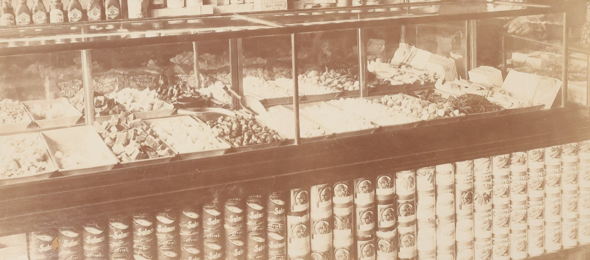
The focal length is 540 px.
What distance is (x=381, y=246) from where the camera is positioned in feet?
7.19

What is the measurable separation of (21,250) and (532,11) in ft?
7.13

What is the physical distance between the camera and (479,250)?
7.84 feet

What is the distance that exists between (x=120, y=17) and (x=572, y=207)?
2639 mm

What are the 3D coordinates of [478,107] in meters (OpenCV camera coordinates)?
(0.82, -0.10, 2.40)

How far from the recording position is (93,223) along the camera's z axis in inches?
68.1

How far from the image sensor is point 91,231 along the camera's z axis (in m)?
1.74

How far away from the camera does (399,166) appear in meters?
2.13

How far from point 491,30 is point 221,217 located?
2.04m

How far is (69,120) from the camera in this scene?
2250mm

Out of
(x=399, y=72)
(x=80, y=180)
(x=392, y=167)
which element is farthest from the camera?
(x=399, y=72)

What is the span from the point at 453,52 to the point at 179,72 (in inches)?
62.2

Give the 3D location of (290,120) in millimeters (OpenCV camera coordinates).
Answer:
(-17, -41, 2232)

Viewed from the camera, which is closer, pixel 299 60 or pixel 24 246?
pixel 24 246

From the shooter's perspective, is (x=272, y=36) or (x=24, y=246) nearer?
(x=24, y=246)

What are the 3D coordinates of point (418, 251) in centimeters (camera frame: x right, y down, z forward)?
(52, 52, 229)

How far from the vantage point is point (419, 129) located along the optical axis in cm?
219

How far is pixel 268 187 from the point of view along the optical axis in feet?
6.32

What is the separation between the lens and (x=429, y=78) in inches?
116

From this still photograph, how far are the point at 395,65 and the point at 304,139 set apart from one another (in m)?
1.34

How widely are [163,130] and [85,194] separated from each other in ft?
1.72

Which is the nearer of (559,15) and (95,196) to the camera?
(95,196)

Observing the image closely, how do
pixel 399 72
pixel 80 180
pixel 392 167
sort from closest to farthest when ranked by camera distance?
pixel 80 180 < pixel 392 167 < pixel 399 72
